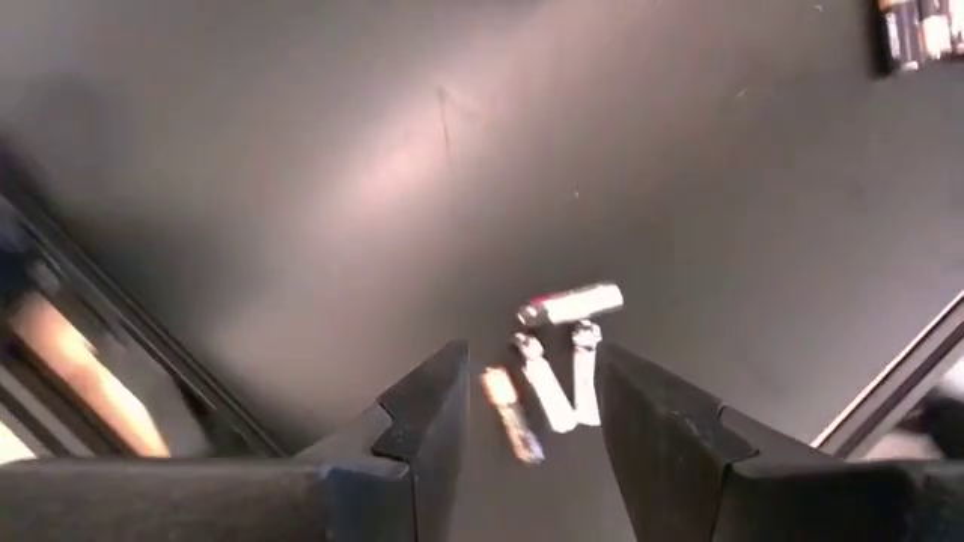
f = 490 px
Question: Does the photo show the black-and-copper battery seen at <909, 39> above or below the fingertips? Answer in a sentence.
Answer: The black-and-copper battery seen at <909, 39> appears above the fingertips in the photo.

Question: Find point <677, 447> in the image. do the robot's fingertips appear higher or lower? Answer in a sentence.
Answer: In the image, the robot's fingertips appear higher than point <677, 447>.

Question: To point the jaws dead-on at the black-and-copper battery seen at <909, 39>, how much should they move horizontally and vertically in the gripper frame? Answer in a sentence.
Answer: The sideways and vertical offset from the gripper's axis to the black-and-copper battery seen at <909, 39> is 20.6 cm right and 8.5 cm up.

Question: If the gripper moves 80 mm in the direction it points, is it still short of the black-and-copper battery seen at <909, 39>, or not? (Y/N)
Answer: Y

